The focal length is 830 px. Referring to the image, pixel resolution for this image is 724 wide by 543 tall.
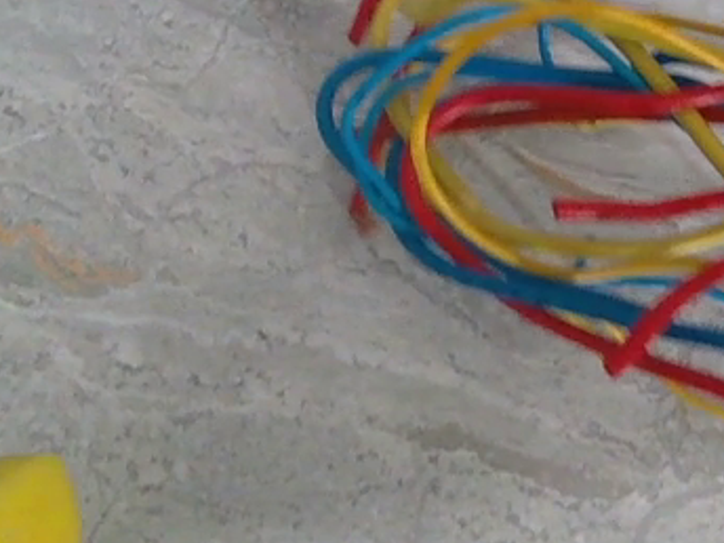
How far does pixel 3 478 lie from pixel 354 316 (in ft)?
0.256

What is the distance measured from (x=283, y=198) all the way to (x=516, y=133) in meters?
0.049

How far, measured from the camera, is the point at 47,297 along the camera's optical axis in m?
0.152

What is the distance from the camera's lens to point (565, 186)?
0.166 m

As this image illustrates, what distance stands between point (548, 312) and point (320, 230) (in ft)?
0.151

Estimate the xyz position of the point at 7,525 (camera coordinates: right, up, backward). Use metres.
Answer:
(-0.035, -0.025, -0.089)

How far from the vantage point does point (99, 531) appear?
0.497 ft

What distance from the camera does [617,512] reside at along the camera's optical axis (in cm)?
16.4

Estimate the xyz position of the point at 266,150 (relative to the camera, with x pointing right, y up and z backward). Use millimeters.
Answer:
(-18, 23, -159)

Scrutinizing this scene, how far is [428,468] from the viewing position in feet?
0.524

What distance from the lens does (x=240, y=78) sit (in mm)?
159

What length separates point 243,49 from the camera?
0.159 metres

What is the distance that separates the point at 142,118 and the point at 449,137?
5.8 cm

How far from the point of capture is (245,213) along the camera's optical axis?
15.7 centimetres

